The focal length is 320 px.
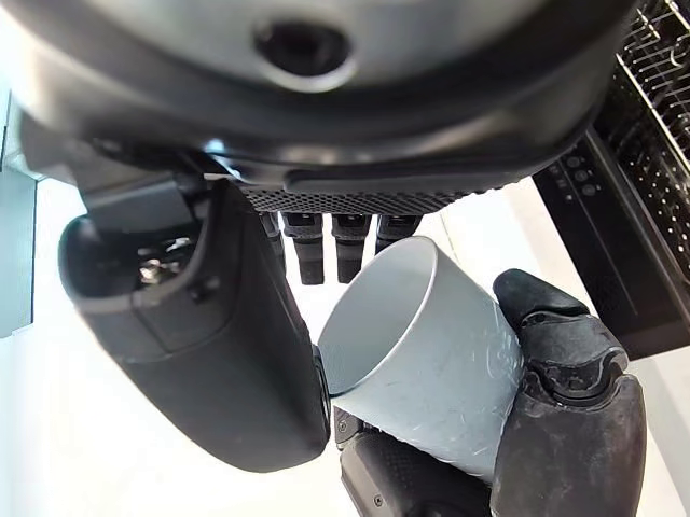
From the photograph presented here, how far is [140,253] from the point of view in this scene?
2.11 inches

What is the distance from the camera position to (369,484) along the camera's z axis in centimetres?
12.5

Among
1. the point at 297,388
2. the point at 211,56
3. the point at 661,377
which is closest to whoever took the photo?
the point at 211,56

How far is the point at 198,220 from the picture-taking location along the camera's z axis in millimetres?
53

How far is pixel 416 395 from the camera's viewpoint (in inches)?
3.57

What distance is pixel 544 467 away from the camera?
0.095 metres

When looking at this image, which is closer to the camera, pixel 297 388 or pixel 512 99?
pixel 512 99

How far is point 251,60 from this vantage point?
0.041m

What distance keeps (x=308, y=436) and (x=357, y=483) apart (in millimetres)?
71

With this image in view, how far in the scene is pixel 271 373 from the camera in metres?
0.063

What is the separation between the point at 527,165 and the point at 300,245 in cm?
10.8

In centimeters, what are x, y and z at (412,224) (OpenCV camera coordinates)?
(3.0, -2.0, 14.1)

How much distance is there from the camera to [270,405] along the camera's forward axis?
0.066 meters

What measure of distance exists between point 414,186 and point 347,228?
7.9 centimetres

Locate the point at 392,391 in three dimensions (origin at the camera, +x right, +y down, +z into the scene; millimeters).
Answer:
(14, 33, 90)

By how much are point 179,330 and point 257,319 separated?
0.042ft

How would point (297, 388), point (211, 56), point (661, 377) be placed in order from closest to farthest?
point (211, 56), point (297, 388), point (661, 377)

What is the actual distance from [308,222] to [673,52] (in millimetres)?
657

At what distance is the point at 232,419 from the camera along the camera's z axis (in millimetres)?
65

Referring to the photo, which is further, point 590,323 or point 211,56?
point 590,323

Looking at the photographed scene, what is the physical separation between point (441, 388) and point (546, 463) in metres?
0.040

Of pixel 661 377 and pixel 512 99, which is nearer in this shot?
pixel 512 99

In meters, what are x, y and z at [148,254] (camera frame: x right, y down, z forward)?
(-0.032, -0.003, 0.053)
